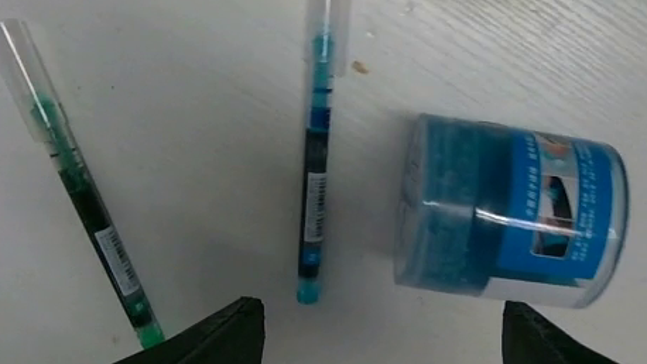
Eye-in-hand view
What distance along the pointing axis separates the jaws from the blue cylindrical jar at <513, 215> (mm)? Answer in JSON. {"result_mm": 39}
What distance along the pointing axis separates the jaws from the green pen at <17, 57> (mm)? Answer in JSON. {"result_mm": 103}
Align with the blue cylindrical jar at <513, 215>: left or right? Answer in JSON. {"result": "right"}
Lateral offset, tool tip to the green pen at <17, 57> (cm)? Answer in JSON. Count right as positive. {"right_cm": -13.9}
